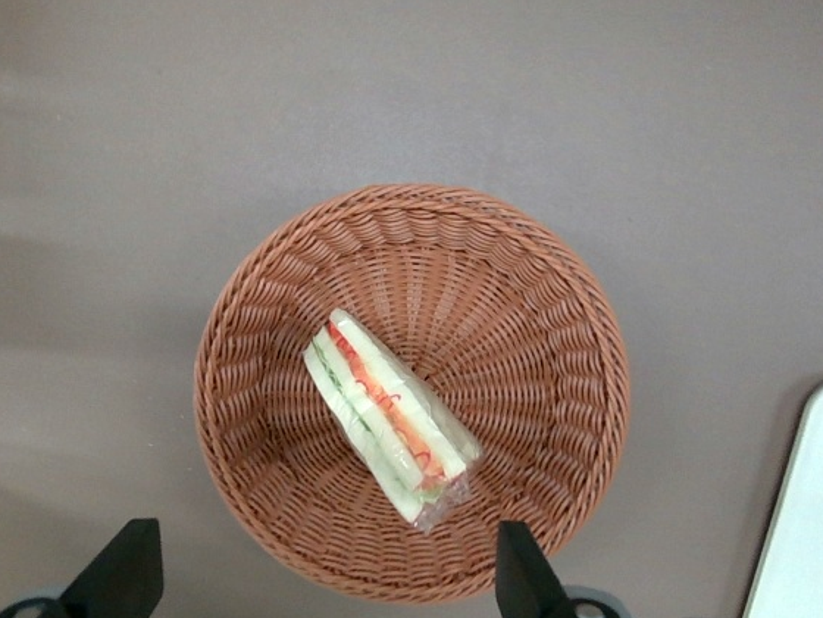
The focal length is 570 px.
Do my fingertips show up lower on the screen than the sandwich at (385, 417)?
yep
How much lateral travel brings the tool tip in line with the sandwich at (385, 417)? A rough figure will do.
19 mm to the right
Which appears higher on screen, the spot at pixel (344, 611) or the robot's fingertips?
the robot's fingertips
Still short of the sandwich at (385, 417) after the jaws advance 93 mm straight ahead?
yep
